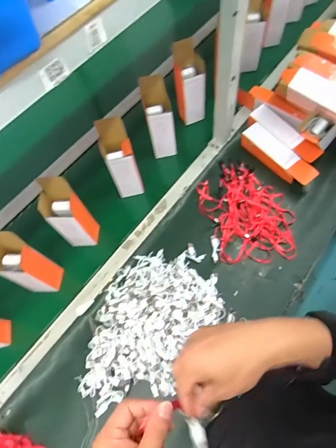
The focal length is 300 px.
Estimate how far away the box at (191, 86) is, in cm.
88.1
